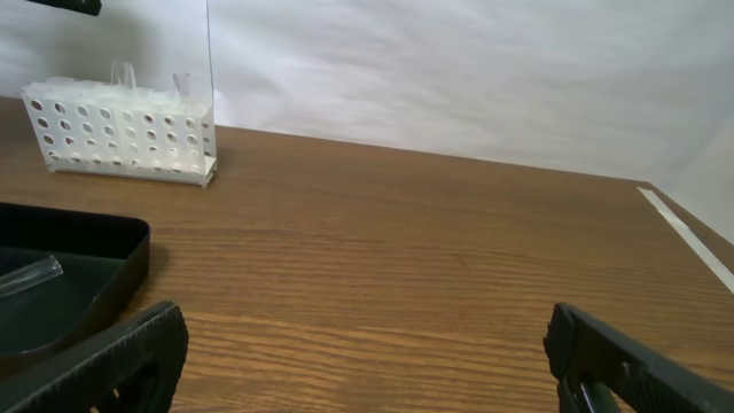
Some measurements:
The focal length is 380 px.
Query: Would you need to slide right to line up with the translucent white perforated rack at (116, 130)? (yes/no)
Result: No
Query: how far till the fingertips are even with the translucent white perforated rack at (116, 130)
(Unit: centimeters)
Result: Around 30.5 cm forward.
